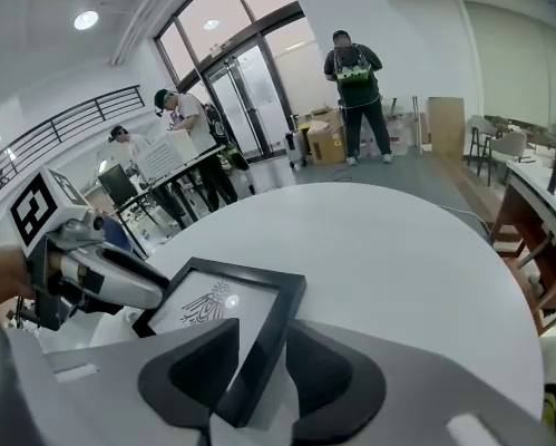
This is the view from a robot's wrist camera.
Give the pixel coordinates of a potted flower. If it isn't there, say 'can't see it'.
can't see it
